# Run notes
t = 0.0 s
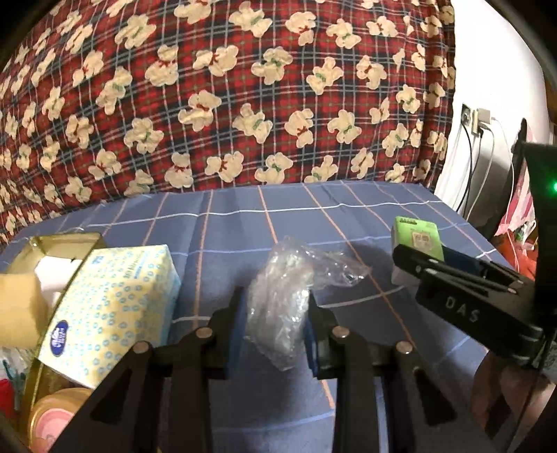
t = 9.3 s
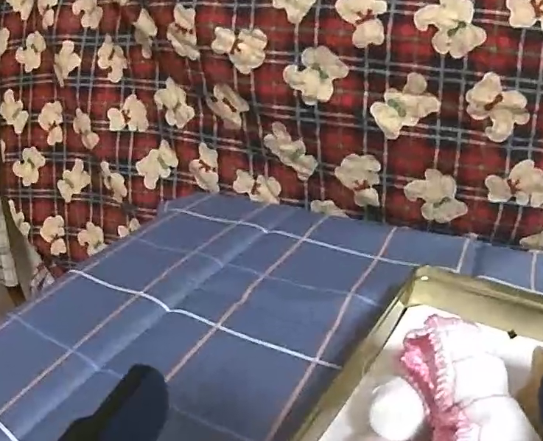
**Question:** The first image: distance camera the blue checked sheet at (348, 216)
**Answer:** approximately 318 millimeters

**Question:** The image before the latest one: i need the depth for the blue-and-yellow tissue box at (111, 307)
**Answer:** approximately 106 millimeters

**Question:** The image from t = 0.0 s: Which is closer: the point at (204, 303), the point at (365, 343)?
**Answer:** the point at (365, 343)

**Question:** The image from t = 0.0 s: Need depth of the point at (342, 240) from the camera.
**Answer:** approximately 268 millimeters

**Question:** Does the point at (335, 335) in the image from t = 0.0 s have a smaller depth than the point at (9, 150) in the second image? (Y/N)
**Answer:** Y

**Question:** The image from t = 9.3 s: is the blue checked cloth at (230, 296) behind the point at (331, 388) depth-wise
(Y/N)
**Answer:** Y

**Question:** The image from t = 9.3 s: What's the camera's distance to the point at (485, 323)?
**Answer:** approximately 350 millimeters

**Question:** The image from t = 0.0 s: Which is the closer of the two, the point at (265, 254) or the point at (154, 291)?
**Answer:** the point at (154, 291)

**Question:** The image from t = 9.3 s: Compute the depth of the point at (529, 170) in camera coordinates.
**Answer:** approximately 443 millimeters

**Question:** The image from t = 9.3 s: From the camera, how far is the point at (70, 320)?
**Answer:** approximately 369 millimeters

